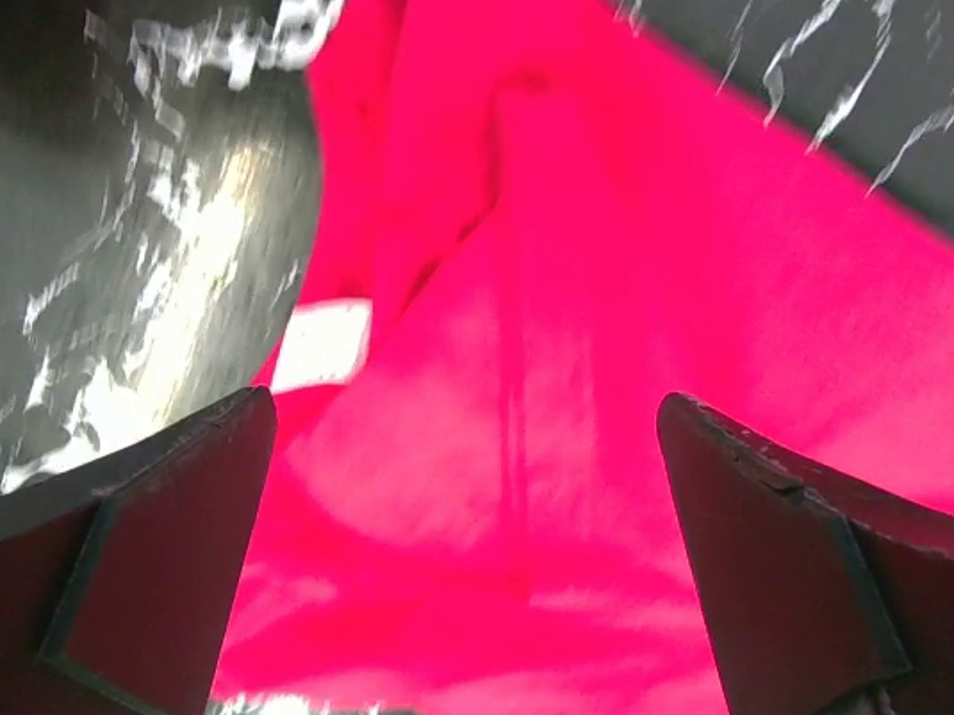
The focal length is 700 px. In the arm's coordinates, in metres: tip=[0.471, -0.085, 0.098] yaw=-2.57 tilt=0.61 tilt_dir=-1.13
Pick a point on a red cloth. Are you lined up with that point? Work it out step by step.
Red cloth: at (582, 234)
Going straight down, the gripper lands at: (447, 324)
Offset right in the image ≈ 0.043 m
Offset up in the image ≈ 0.027 m
Image right, in the arm's axes = (cos(yaw), sin(yaw)) = (cos(-2.57), sin(-2.57)) = (-0.841, -0.541)
Image up, in the arm's axes = (-sin(yaw), cos(yaw)) = (0.541, -0.841)
Move = offset right × image right + offset up × image up = 0.043 × (-0.841, -0.541) + 0.027 × (0.541, -0.841) = (-0.022, -0.046) m
Target = tip + move = (0.471, -0.085) + (-0.022, -0.046) = (0.449, -0.131) m
Distance to move = √((-0.022)² + (-0.046)²) = 0.051 m
Lined up (within 0.02 m)? 0.051 ≥ 0.02, so no
